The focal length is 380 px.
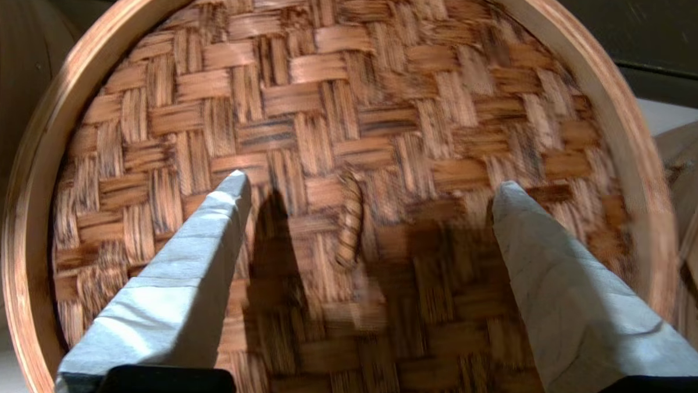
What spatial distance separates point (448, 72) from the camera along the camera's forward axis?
168 mm

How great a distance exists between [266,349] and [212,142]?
88mm

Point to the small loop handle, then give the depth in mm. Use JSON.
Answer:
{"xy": [350, 223], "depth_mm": 152}

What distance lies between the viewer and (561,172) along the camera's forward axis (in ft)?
0.541

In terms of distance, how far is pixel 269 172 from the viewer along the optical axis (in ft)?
0.512

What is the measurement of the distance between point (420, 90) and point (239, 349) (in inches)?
5.14

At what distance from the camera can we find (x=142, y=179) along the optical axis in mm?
159

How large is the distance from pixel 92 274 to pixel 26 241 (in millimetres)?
29

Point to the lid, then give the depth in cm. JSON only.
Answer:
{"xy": [341, 77], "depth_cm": 16.4}

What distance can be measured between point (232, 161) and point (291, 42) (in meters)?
0.059

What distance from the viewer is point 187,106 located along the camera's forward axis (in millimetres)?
164

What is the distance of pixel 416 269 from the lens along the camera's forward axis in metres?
0.151

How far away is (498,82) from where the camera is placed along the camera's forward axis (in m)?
0.170

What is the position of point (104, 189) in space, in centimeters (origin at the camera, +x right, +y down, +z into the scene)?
(-10.6, -0.3, 16.1)

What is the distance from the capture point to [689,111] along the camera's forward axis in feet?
0.953

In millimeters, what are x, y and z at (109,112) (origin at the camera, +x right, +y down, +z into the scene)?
(-108, -38, 168)
